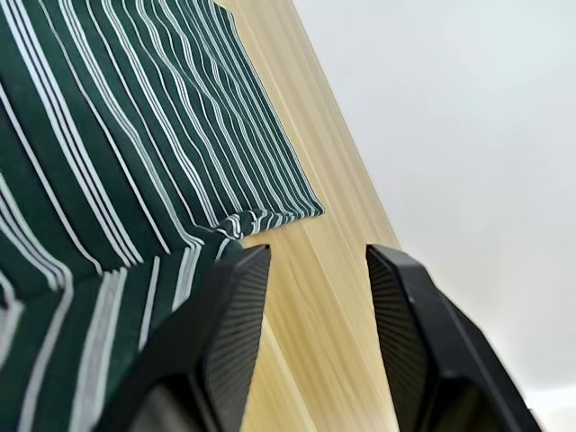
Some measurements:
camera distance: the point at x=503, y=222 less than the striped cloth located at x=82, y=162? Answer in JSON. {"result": false}
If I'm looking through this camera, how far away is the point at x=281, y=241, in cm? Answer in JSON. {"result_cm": 28}
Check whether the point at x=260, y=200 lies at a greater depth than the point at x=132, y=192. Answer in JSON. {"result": true}
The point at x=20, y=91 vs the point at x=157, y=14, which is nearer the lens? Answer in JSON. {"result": "point at x=20, y=91"}
